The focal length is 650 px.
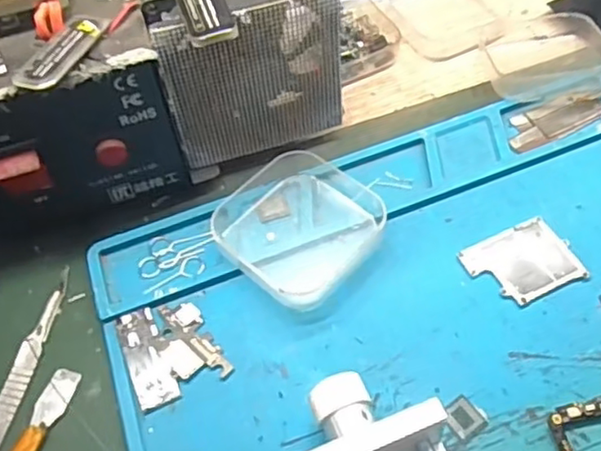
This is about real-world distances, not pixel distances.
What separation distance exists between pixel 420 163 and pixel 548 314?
9.4 centimetres

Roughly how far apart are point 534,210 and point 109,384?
197 millimetres

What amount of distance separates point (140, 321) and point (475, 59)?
227 mm

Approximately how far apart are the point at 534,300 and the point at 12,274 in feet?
0.752

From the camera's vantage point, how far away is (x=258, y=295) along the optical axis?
0.282 m

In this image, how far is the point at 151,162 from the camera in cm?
29.1

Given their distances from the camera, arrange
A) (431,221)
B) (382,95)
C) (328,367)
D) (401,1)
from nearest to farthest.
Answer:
(328,367), (431,221), (382,95), (401,1)

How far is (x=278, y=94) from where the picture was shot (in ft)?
0.977

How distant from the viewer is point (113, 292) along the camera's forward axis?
0.286 m

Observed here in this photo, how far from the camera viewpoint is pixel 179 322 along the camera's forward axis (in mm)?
273

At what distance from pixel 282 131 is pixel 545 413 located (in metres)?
0.170

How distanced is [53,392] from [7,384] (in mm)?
20

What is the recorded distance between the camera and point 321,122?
1.044ft

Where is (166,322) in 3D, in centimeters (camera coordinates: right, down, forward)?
(-5.6, 4.0, 27.6)

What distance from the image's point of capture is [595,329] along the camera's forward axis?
258 mm

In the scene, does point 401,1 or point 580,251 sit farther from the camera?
point 401,1

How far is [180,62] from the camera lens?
0.872 ft

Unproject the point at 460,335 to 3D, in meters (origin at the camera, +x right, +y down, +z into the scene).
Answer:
(0.065, 0.044, 0.262)

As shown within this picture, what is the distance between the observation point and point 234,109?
0.968ft

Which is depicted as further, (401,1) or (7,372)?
(401,1)

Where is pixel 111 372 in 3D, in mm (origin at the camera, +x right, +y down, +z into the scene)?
(-76, 59, 267)

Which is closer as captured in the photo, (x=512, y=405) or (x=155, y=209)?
(x=512, y=405)

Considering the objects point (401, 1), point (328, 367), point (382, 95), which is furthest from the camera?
point (401, 1)
